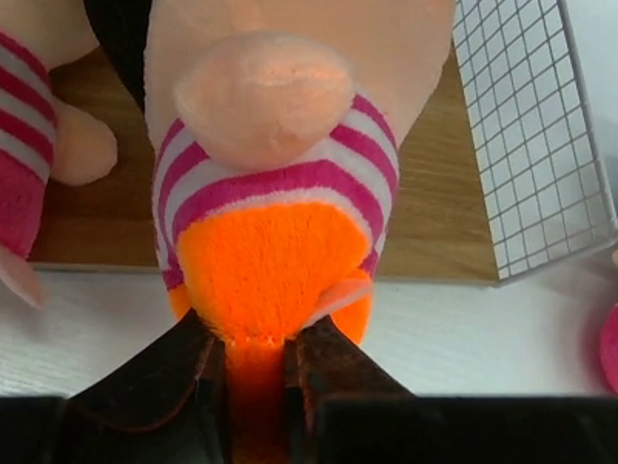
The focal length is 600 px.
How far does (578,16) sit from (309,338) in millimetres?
397

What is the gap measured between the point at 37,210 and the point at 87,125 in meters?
0.04

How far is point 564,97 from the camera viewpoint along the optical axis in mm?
375

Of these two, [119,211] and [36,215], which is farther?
[119,211]

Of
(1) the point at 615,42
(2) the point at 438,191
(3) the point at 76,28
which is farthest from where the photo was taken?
(1) the point at 615,42

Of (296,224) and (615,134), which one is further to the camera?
(615,134)

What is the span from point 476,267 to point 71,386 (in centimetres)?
18.6

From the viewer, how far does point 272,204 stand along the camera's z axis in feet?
0.35

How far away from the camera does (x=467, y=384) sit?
28.1 centimetres

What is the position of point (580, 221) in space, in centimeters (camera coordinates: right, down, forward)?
(15.4, -0.6, 34.7)

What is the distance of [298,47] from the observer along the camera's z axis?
0.356 feet

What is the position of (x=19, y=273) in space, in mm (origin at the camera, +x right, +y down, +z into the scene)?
(-84, 12, 172)

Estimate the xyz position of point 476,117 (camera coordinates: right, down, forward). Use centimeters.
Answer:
(9.1, -6.2, 33.0)

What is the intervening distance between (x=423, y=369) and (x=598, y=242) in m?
0.09

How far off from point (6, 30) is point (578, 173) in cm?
31.4

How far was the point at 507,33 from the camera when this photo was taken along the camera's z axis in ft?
1.22

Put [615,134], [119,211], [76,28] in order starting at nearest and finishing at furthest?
[76,28] < [119,211] < [615,134]

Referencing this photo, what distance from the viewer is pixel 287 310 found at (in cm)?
10.8

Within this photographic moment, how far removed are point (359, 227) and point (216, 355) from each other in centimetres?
3.8

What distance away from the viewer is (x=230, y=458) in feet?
0.30

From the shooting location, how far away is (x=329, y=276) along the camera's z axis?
11.1cm

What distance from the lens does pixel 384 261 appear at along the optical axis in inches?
10.67

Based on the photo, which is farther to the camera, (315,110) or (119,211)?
(119,211)
